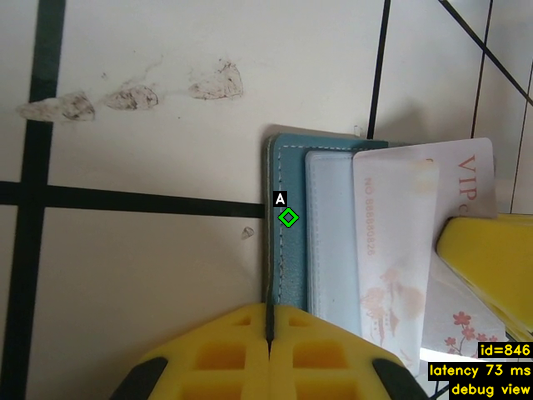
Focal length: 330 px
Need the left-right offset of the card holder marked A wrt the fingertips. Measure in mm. right: 5 mm
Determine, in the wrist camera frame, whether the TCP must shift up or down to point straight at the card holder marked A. up
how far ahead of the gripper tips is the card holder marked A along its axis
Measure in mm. 14 mm
